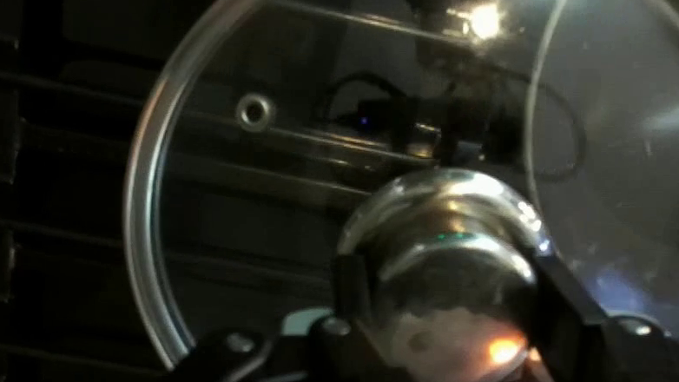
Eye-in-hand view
I need the actual distance from the spot at pixel [529, 280] to the spot seen at [289, 210], not the on-screen one.

~8.5 cm

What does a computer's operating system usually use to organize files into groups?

Folders, also called directories

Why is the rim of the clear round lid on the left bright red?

The rim isn't red; it is silvery.

Please give distance of the spot at pixel [280, 220] from the spot at pixel [164, 170].

~4.0 cm

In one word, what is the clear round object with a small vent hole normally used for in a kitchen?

Covering

I'd like to know which is nearer the camera: the spot seen at [289, 210] or the spot at pixel [557, 357].

the spot at pixel [557, 357]

Find the depth of the spot at pixel [164, 170].

~19.8 cm

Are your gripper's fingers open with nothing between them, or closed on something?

They look closed on a shiny, rounded knob.

